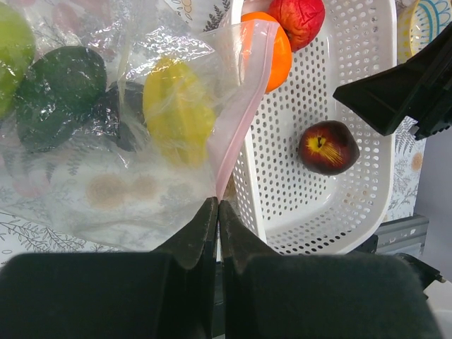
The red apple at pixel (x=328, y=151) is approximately 7.2 centimetres in width.
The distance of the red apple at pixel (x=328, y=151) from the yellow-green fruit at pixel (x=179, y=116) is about 21.2 centimetres.
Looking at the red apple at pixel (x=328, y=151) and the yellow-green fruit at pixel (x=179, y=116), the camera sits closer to the yellow-green fruit.
